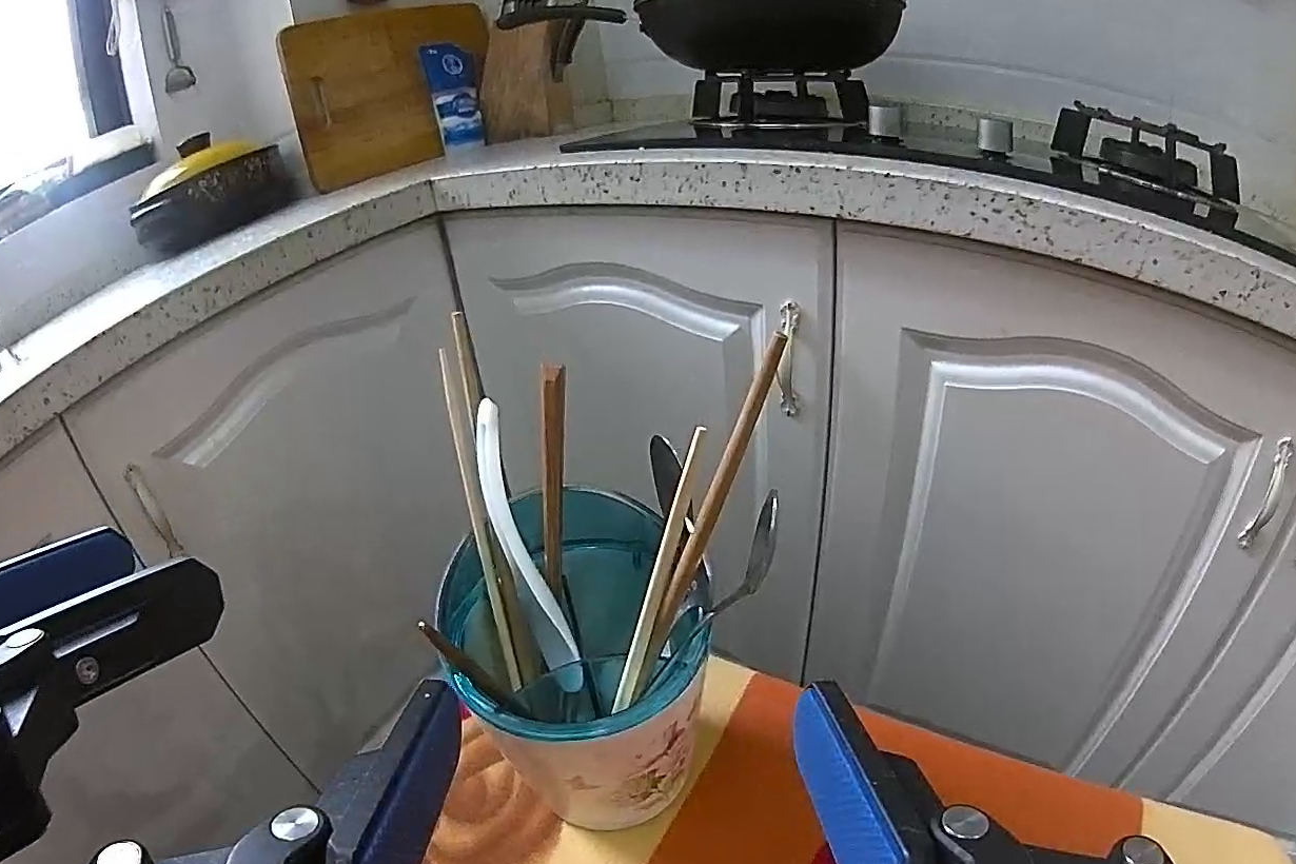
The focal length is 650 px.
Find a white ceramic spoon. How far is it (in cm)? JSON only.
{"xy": [538, 601], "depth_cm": 28.8}
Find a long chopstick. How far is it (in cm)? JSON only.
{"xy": [650, 634], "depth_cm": 26.4}
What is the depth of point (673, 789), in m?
0.32
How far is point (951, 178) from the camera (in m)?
0.37
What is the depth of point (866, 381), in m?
0.52
